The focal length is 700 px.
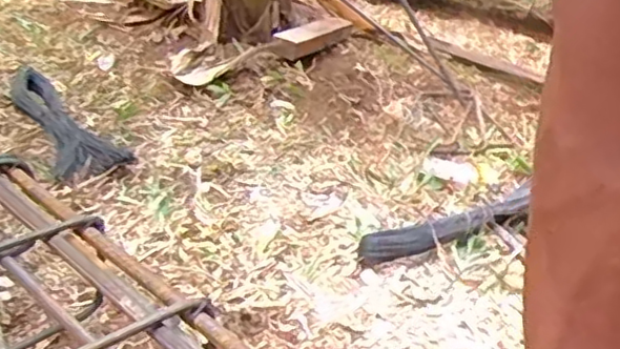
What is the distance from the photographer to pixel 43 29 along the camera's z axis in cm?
142.1

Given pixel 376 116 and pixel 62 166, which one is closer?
pixel 62 166

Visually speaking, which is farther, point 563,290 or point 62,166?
point 62,166

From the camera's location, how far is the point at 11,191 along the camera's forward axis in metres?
0.62

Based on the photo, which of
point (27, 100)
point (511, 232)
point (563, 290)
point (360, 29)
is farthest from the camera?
point (360, 29)

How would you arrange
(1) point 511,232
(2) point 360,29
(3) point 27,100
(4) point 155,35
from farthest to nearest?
(2) point 360,29 > (4) point 155,35 > (3) point 27,100 > (1) point 511,232

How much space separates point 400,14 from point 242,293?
143.7 centimetres

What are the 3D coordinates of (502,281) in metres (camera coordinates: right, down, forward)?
(0.243, 0.135, 0.881)

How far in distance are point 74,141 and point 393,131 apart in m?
0.55

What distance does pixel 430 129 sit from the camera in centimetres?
129.2

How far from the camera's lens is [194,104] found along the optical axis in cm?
123.5

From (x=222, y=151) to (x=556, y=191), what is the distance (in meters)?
0.93

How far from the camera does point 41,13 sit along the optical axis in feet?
4.91

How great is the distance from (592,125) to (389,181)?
0.87 metres

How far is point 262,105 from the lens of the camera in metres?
1.26

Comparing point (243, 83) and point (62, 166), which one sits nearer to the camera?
point (62, 166)

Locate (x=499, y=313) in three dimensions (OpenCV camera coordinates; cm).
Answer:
(22.7, 16.7, 83.6)

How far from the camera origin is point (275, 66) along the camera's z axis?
4.396ft

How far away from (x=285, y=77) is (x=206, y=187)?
368 mm

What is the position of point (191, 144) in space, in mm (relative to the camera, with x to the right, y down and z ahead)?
(-196, -50, 1156)

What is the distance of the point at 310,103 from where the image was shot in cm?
129.1

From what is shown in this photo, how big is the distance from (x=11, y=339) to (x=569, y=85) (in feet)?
2.16

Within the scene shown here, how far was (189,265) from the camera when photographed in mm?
853
